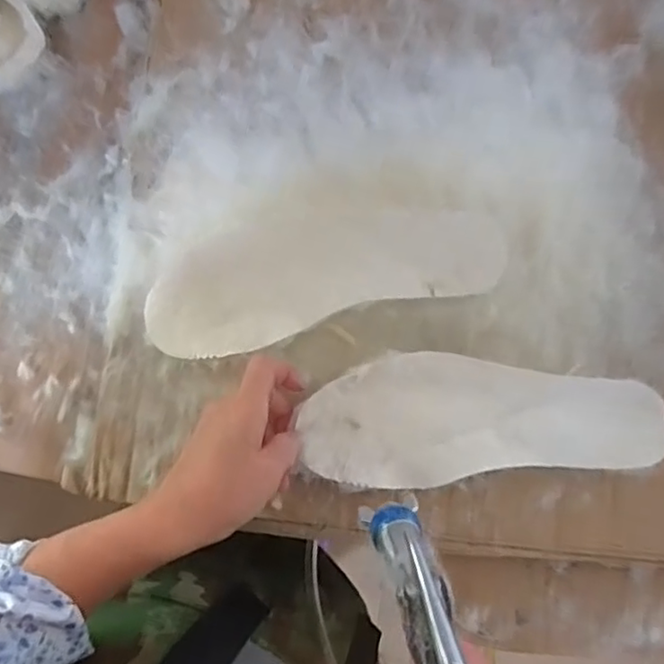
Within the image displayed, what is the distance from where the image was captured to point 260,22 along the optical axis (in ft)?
1.457

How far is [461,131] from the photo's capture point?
0.459m

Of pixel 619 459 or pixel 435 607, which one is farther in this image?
pixel 619 459

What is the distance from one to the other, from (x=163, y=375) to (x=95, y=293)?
0.092m

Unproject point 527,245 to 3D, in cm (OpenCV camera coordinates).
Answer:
(14.3, -6.3, 44.9)

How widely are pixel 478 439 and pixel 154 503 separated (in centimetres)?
21.8

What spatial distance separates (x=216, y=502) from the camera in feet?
1.131

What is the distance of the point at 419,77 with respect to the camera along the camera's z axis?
45.7cm

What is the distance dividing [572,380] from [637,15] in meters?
0.277

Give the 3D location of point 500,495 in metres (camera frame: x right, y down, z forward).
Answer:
(0.118, 0.115, 0.437)

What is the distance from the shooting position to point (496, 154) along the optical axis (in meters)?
0.459

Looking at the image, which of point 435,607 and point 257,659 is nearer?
point 435,607

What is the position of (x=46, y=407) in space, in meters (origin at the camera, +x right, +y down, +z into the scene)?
(-0.219, 0.058, 0.460)

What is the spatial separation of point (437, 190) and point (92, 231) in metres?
0.269

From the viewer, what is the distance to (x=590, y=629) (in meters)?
0.460

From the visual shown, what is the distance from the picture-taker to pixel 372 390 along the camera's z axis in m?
0.425

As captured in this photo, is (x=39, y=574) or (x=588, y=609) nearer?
(x=39, y=574)

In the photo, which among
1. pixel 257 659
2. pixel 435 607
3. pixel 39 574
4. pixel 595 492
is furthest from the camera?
pixel 595 492

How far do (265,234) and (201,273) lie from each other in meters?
0.052

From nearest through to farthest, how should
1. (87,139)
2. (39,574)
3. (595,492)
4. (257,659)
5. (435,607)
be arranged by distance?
(435,607), (39,574), (257,659), (595,492), (87,139)

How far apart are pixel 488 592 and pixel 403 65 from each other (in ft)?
1.291

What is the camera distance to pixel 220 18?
17.52 inches

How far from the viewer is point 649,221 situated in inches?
18.01
